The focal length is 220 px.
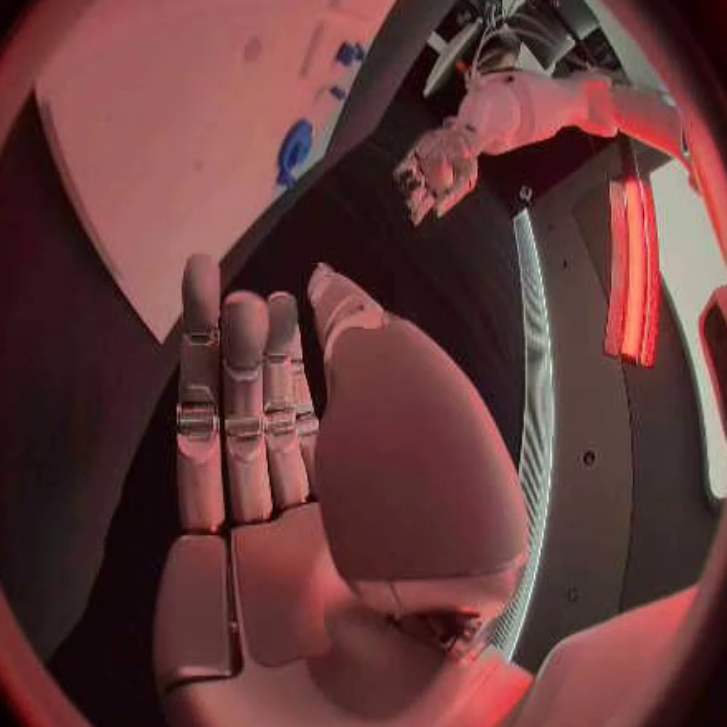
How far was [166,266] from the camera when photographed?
136mm

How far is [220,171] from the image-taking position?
13.9 cm

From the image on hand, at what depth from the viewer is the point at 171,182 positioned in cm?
9.5

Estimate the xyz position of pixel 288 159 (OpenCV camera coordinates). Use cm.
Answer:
(-9.3, -21.2, 23.1)

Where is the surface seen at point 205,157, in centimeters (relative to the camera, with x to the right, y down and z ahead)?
(-11.6, -12.6, 11.3)

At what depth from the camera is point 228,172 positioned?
0.151 metres

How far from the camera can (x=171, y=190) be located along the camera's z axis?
99mm

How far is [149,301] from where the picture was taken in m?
0.134

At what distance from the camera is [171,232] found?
12.1cm

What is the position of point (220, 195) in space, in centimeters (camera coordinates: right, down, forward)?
(-13.2, -12.9, 16.0)

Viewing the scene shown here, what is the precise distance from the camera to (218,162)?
13.0 cm

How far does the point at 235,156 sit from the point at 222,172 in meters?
0.018

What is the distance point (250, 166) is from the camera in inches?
6.96
